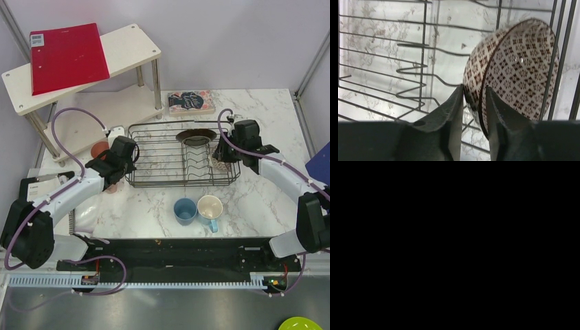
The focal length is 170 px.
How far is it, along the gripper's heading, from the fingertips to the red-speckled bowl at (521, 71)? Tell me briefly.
About 4.9 centimeters along the axis.
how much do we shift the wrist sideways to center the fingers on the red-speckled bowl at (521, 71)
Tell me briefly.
Probably 5.6 centimeters to the right.
